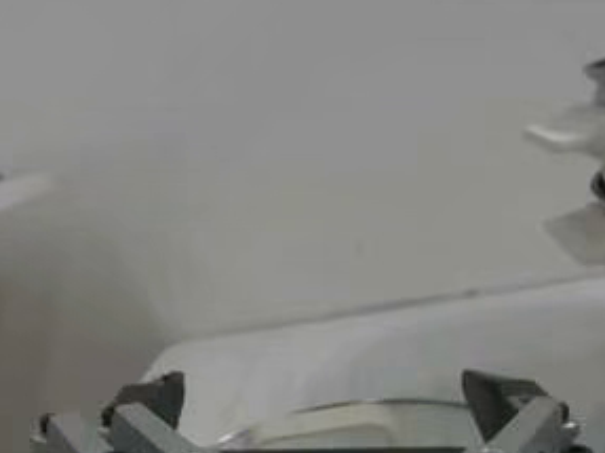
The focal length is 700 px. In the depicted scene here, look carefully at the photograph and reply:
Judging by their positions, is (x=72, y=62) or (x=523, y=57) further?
(x=72, y=62)

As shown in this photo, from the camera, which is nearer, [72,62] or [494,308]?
[494,308]

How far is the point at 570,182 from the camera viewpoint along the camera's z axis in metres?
0.692

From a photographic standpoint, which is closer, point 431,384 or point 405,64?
point 431,384

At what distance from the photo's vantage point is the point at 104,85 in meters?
0.733

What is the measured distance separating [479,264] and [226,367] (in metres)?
0.278

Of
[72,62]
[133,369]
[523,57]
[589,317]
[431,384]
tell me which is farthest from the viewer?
[133,369]

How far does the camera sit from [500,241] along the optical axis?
713mm

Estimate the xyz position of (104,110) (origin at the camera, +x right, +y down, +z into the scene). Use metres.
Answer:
(-0.213, -0.124, 0.739)

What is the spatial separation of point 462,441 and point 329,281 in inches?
12.44

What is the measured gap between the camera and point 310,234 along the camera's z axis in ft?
2.422

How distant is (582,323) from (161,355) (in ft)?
1.472

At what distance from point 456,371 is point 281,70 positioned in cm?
34.3

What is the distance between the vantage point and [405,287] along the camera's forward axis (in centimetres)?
73.7

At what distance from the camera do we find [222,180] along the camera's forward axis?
738 mm

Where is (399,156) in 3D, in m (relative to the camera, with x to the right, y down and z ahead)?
(0.097, -0.070, 0.708)

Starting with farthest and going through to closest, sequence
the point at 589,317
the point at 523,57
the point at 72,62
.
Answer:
the point at 72,62 > the point at 523,57 > the point at 589,317

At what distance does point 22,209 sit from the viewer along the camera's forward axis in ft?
2.543

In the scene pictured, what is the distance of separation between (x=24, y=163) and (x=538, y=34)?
0.554 metres

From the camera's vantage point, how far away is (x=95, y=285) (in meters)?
0.783

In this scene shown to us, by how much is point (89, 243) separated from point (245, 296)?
186 mm

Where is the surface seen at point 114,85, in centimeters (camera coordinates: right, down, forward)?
(-19.9, -14.9, 73.1)

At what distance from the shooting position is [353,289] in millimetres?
745
